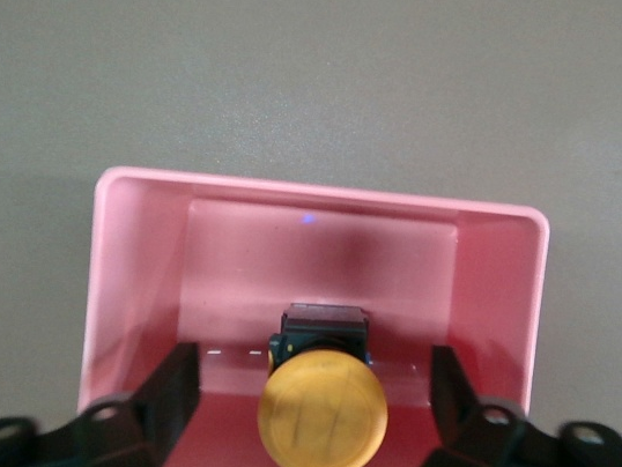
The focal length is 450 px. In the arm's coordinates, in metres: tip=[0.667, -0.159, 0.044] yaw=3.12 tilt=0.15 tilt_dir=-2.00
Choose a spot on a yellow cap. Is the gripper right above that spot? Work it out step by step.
Yellow cap: at (324, 404)
Going straight down, the gripper lands at: (319, 361)
Offset right in the image ≈ 0.001 m
Offset up in the image ≈ -0.001 m
Image right, in the arm's axes = (cos(yaw), sin(yaw)) = (cos(3.12), sin(3.12)) = (-1.000, 0.022)
Image up, in the arm's axes = (-sin(yaw), cos(yaw)) = (-0.022, -1.000)
Move = offset right × image right + offset up × image up = 0.001 × (-1.000, 0.022) + (-0.001) × (-0.022, -1.000) = (-0.001, 0.001) m
New position = tip + move = (0.667, -0.159) + (-0.001, 0.001) = (0.666, -0.158) m
Distance to move = √((-0.001)² + 0.001²) = 0.001 m
Lined up (within 0.02 m)? 0.001 < 0.02, so yes
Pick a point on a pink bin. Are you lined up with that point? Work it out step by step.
Pink bin: at (202, 259)
Going straight down, the gripper lands at: (319, 361)
Offset right in the image ≈ -0.054 m
Offset up in the image ≈ 0.033 m
Image right, in the arm's axes = (cos(yaw), sin(yaw)) = (cos(3.12), sin(3.12)) = (-1.000, 0.022)
Image up, in the arm's axes = (-sin(yaw), cos(yaw)) = (-0.022, -1.000)
Move = offset right × image right + offset up × image up = -0.054 × (-1.000, 0.022) + 0.033 × (-0.022, -1.000) = (0.053, -0.034) m
New position = tip + move = (0.667, -0.159) + (0.053, -0.034) = (0.720, -0.193) m
Distance to move = √(0.053² + (-0.034)²) = 0.063 m
Lined up (within 0.02 m)? 0.063 ≥ 0.02, so no
